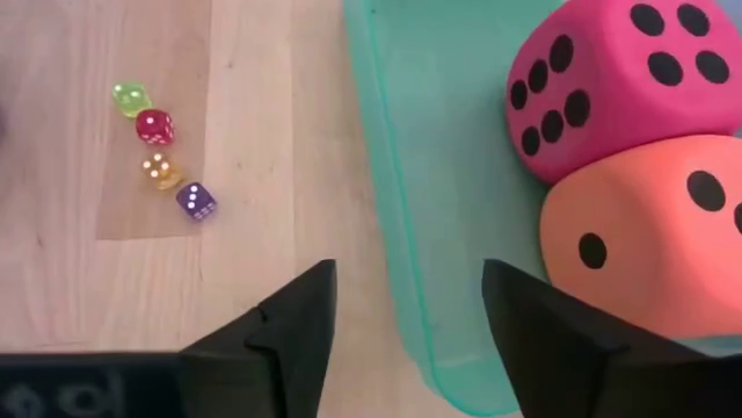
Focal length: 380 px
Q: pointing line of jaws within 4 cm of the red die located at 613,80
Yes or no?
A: no
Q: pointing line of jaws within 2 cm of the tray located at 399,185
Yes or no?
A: yes
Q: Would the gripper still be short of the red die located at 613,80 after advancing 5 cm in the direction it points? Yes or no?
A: yes
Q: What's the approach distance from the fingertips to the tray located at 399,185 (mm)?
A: Approximately 114 mm.
